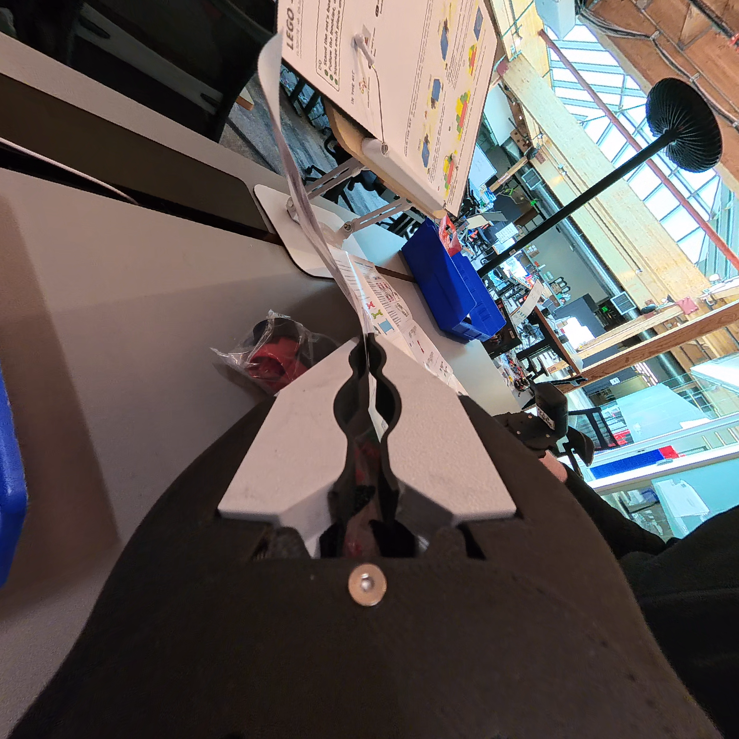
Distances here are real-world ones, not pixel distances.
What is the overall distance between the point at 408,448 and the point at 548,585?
36 millimetres

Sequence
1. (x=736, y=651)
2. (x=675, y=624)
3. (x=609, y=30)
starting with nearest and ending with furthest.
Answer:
(x=736, y=651) < (x=675, y=624) < (x=609, y=30)

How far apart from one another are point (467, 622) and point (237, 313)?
1.061ft

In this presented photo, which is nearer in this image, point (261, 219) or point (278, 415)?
point (278, 415)

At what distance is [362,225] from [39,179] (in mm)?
428

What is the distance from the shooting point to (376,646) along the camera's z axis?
43 millimetres

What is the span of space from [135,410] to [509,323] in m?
2.13

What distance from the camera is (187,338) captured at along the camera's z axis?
26.3 centimetres

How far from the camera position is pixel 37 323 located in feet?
0.64

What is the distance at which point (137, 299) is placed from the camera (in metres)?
0.25

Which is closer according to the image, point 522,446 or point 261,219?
point 522,446

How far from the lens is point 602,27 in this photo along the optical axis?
10.881 feet

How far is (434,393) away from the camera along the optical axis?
9.5 cm

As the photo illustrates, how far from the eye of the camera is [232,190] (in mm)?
416

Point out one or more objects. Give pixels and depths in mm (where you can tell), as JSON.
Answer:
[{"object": "grey table", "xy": [140, 320], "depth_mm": 242}, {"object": "printed card", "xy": [400, 80], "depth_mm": 366}, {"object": "folded paper instruction sheet", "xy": [383, 296]}, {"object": "blue bin", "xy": [448, 288], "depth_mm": 725}]

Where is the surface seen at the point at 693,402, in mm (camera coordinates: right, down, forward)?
(5163, 525, 4942)

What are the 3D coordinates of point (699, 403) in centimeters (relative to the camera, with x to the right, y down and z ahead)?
(513.1, 53.6, 482.6)

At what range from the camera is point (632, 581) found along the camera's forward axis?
0.38 meters
